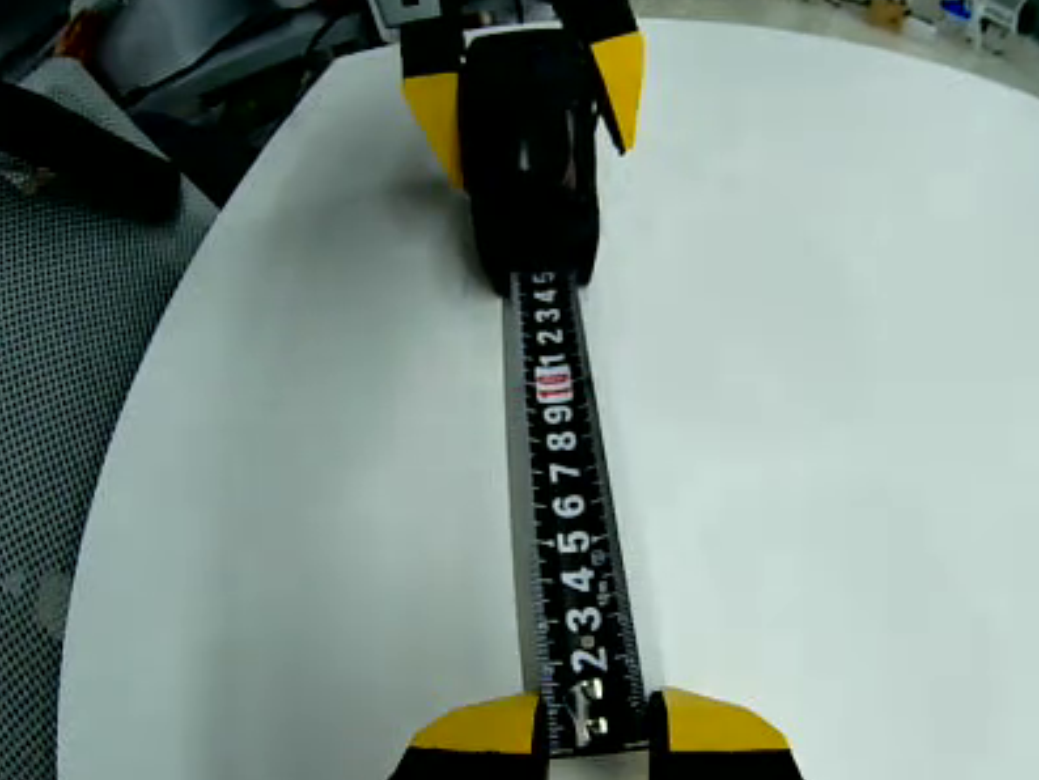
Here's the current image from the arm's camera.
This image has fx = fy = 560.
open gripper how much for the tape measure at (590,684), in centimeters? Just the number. 2.2
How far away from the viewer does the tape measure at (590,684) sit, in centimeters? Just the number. 11.4
